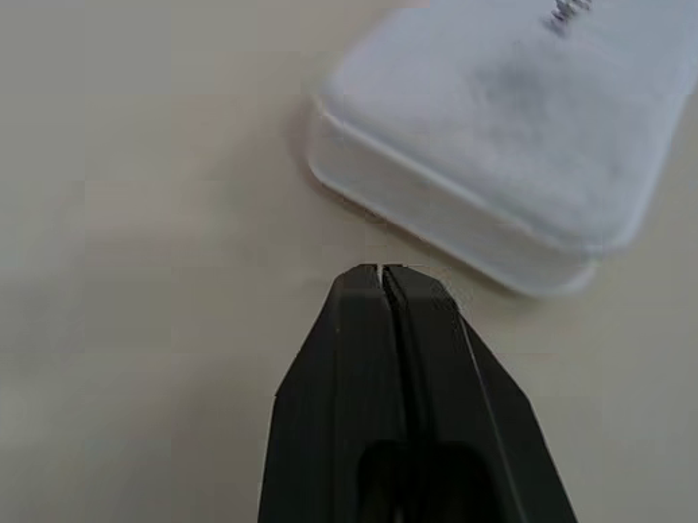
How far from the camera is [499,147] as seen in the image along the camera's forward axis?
0.12 metres

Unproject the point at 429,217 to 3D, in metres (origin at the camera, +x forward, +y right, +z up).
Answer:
(0.136, 0.020, 0.011)

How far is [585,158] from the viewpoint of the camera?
0.13m

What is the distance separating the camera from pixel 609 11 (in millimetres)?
159

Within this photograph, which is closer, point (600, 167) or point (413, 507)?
point (413, 507)

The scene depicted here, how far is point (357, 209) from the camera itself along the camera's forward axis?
5.84 inches

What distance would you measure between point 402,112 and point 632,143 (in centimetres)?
5.8

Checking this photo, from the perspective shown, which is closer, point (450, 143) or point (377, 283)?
point (377, 283)

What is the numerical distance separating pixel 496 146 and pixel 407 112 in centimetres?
2.2

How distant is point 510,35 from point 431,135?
0.05 metres

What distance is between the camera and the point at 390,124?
125 mm

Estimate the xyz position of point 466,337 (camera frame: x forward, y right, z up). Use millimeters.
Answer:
(70, 15, -10)

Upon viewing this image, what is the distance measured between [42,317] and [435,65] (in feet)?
0.38

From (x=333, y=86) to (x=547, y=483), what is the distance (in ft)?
0.33

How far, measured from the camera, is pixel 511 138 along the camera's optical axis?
0.13 m

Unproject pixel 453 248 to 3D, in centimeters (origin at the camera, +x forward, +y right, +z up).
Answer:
(13.9, 2.7, 0.3)

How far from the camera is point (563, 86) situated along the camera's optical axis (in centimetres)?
13.7

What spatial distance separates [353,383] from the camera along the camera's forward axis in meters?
0.06

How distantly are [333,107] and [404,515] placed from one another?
0.310 feet

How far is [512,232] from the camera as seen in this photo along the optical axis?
0.406 ft
